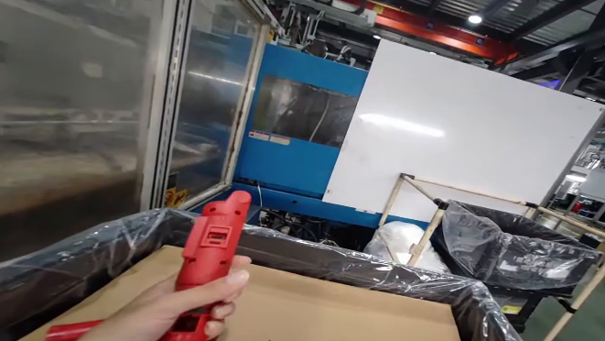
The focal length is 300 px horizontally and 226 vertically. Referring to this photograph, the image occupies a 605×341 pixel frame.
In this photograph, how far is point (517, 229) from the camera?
1509mm

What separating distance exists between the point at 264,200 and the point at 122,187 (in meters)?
0.979

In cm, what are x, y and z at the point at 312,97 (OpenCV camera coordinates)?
(7.4, -50.8, 170.5)

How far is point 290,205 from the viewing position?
5.639 feet

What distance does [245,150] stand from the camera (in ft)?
5.583

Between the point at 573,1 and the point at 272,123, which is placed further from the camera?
the point at 573,1

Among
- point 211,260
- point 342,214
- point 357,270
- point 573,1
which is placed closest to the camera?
point 211,260

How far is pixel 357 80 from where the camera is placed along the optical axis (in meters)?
1.503

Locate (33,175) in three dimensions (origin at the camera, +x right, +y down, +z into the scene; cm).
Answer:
(-53.4, 2.4, 76.4)

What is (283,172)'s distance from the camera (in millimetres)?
1716

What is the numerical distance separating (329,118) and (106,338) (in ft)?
5.195

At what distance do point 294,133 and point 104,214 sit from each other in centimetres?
107.6

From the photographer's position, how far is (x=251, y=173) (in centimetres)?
182.0

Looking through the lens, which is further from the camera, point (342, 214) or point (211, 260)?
point (342, 214)

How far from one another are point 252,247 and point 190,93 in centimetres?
141.5

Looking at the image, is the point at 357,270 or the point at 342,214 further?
the point at 342,214

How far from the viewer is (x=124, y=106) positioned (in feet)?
4.121

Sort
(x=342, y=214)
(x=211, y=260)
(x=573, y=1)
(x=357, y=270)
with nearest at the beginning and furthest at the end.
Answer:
(x=211, y=260)
(x=357, y=270)
(x=342, y=214)
(x=573, y=1)

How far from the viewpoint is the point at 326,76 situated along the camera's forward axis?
1.553 meters

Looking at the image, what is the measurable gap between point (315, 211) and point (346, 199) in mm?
198

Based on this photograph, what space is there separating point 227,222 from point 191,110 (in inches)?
59.48

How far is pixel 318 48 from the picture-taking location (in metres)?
1.930

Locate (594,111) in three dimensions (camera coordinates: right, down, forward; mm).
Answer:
(1503, -420, 1311)
